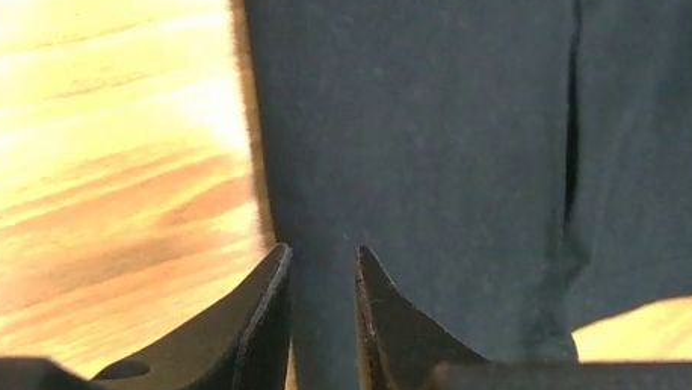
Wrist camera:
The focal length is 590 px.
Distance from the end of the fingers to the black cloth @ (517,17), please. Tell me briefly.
Estimated at 4.7 in.
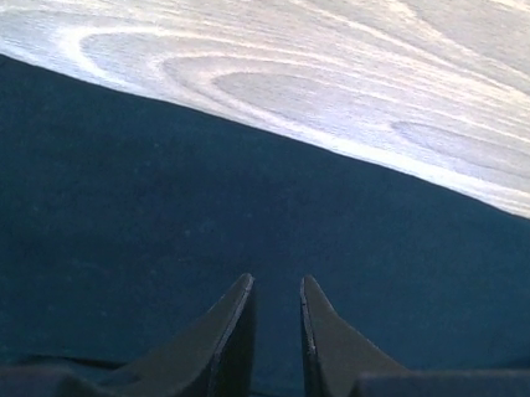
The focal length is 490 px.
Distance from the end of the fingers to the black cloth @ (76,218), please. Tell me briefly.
Estimated at 4.2 in.
